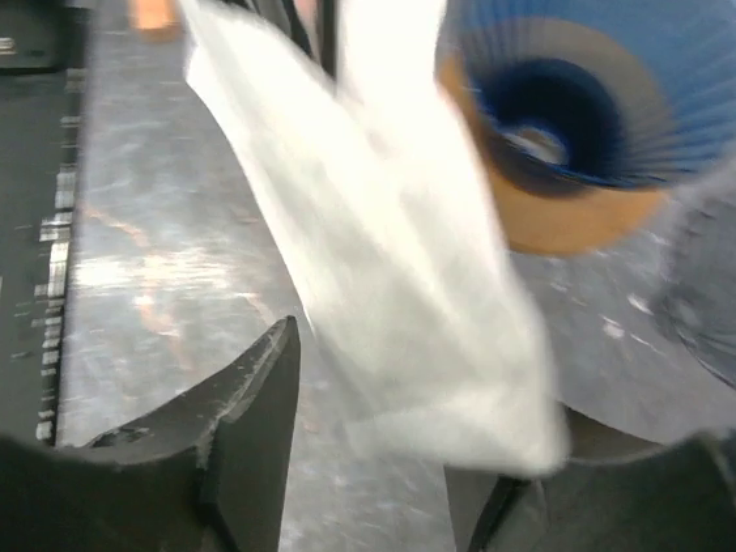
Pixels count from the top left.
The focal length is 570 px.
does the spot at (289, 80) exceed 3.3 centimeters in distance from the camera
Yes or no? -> Yes
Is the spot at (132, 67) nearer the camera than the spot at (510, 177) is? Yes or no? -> No
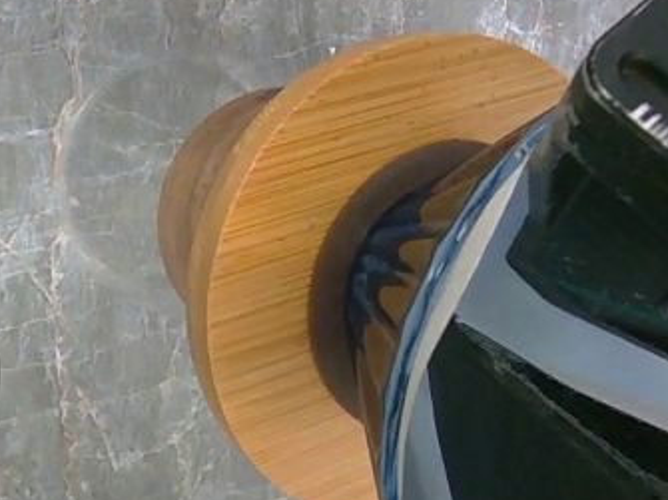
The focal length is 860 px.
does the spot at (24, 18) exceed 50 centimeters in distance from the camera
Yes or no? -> No
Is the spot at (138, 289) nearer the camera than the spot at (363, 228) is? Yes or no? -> No
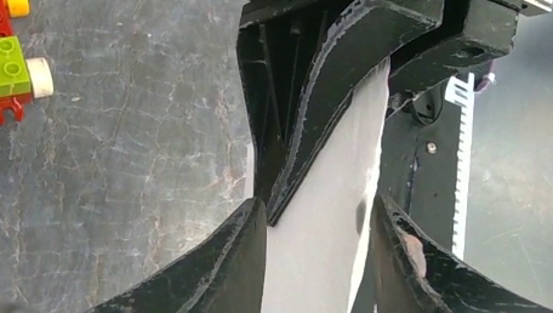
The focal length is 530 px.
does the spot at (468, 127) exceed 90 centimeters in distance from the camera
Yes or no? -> No
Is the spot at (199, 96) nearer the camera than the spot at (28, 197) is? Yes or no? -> No
